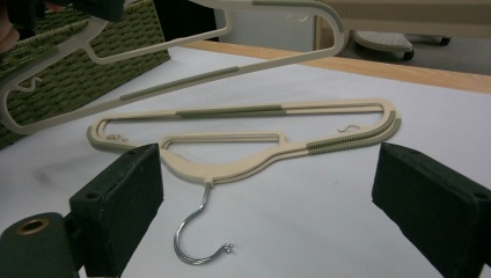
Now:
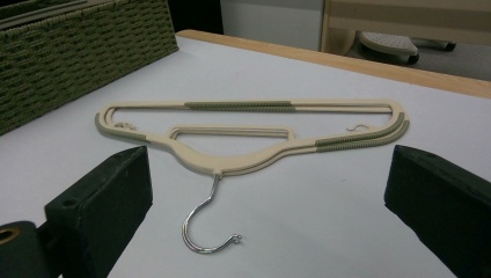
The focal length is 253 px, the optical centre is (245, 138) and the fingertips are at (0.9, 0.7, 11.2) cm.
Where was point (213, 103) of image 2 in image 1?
[204, 111]
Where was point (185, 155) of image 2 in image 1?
[176, 165]
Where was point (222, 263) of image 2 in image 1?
[215, 273]
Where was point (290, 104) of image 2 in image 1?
[280, 108]
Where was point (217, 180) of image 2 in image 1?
[209, 188]
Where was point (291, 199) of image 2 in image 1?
[283, 204]
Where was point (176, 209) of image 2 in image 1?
[168, 220]
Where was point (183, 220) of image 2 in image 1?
[175, 231]
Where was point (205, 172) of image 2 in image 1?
[196, 180]
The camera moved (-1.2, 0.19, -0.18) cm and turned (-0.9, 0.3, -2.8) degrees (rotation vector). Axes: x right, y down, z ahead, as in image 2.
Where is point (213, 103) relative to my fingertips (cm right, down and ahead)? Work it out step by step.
Match in image 1: (204, 111)
Lens distortion: small
Without the rotation = (204, 111) rotated by (0.9, -0.3, 2.8) degrees = (204, 105)
Disparity in x = 204 − 213 = -9 px, too small to triangulate
Depth by eye ≈ 35.6 cm
Right of the camera = (x − centre x) × depth ÷ focal length = (213 − 245) × 35.6 ÷ 253 = -4.5 cm
Down from the camera = (y − centre y) × depth ÷ focal length = (103 − 138) × 35.6 ÷ 253 = -4.9 cm
From the fingertips = (right, down, depth) − fingertips = (-4.5, -4.9, 35.6) − (0.9, 0.7, 11.2) = (-5.4, -5.6, 24.4) cm
Between the fingers? no
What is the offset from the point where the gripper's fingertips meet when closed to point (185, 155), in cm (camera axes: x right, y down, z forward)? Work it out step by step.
Match in image 1: (176, 165)
Lens distortion: small, but the parallax is too slight for a reliable depth
Depth by eye ≈ 28.7 cm
Right of the camera = (x − centre x) × depth ÷ focal length = (185 − 245) × 28.7 ÷ 253 = -6.8 cm
Down from the camera = (y − centre y) × depth ÷ focal length = (155 − 138) × 28.7 ÷ 253 = 1.9 cm
From the fingertips = (right, down, depth) − fingertips = (-6.8, 1.9, 28.7) − (0.9, 0.7, 11.2) = (-7.7, 1.2, 17.5) cm
Between the fingers? no
